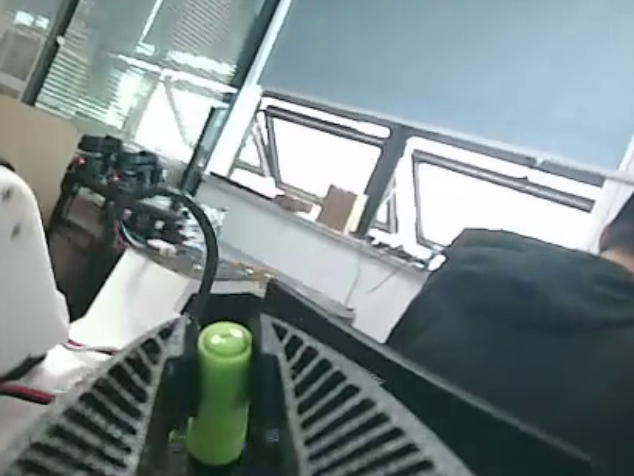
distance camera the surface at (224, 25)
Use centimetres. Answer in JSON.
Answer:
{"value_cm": 326.4}
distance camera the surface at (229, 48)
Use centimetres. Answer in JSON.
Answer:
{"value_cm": 329.4}
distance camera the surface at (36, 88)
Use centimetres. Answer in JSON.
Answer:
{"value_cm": 290.2}
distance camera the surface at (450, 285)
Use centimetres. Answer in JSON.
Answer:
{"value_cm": 96.0}
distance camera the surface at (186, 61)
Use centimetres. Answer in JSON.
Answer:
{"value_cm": 321.6}
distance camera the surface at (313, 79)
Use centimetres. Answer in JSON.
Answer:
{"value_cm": 290.2}
